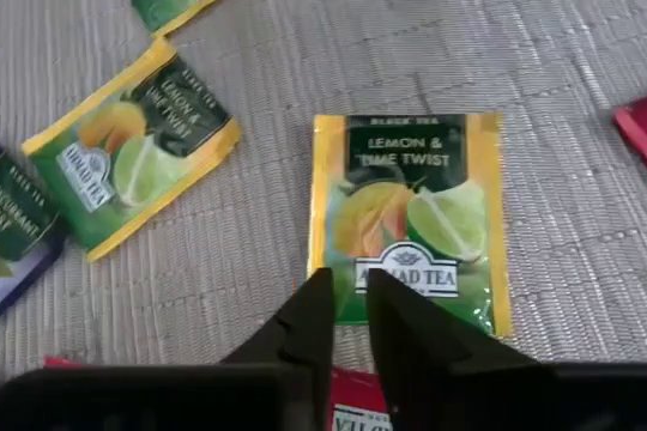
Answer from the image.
**Gripper needs to face the lemon-and-lime sachet at [409, 228]. What's the shift across and up/down? Measure in centimeters. Answer in a sentence.**
Move 1.9 cm to the right and 0.8 cm up to align with the lemon-and-lime sachet at [409, 228].

**How far past the fingertips, in the pointing direction, is the lemon-and-lime sachet at [409, 228]? Measure in centimeters. Tell me briefly.**
About 2.0 cm.

